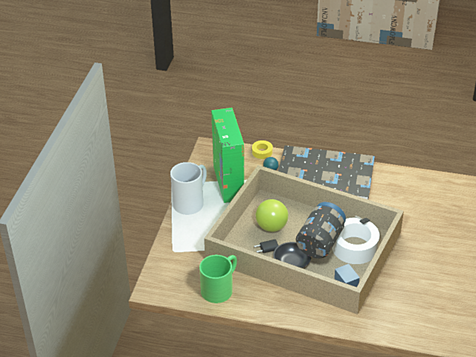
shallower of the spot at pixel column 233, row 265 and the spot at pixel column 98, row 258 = the spot at pixel column 233, row 265
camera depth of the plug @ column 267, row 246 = 2.42 m
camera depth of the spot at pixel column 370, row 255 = 2.39 m
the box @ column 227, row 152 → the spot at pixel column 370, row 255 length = 0.43 m
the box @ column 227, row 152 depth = 2.46 m
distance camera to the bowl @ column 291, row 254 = 2.42 m
